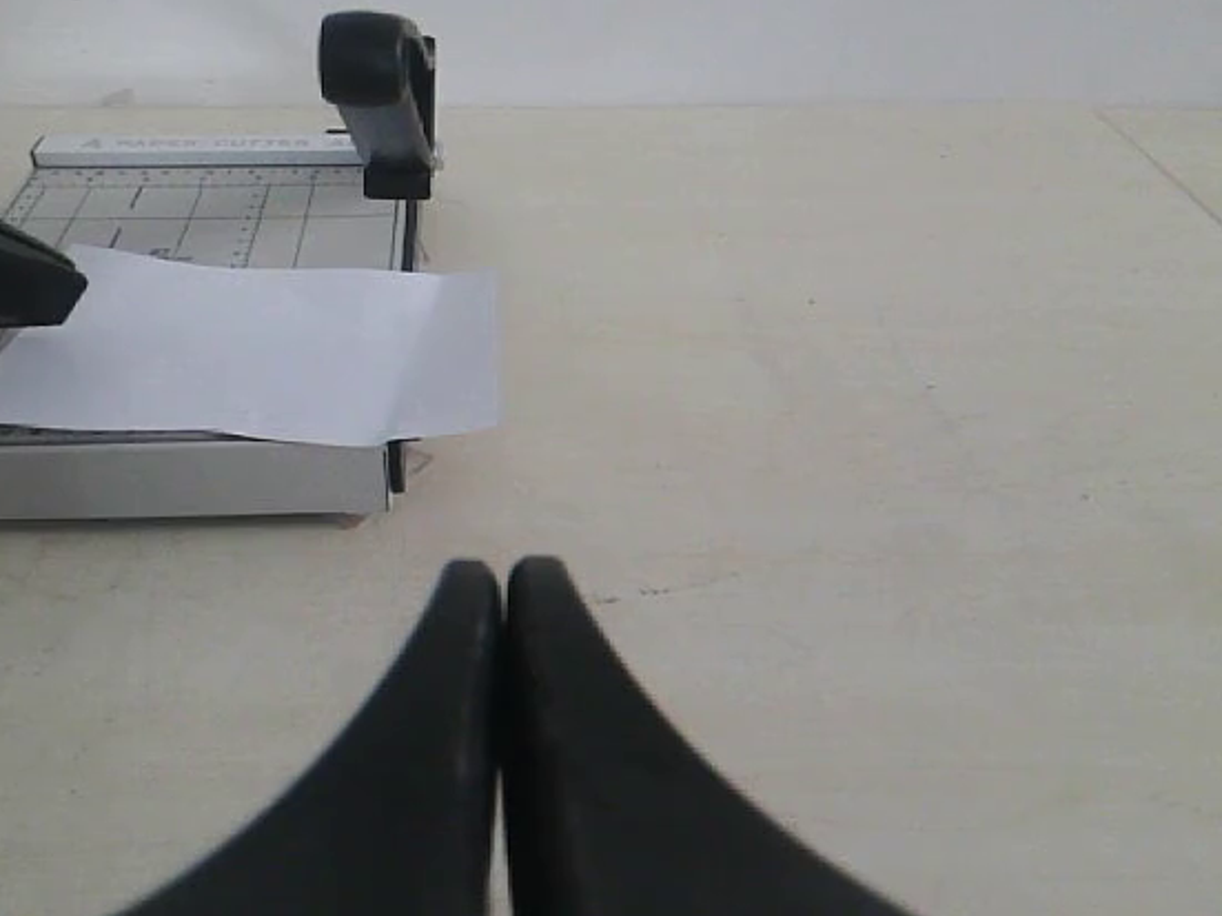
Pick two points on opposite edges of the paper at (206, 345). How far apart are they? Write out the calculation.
Physical span ≈ 17.7 cm
Edges: (19, 334), (495, 362)
Apparent span = √((495 − 19)² + (362 − 334)²) = 477 px
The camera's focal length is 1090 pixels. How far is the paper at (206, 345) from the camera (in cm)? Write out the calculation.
Distance from the camera = focal length × physical span / apparent span = 1090 × 17.7 / 477 = 40.4 cm
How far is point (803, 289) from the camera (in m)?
0.505
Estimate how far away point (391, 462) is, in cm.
36.9
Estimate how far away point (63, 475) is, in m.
0.362
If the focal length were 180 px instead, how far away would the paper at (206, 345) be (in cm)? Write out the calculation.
Distance from the camera = focal length × physical span / apparent span = 180 × 17.7 / 477 = 6.7 cm
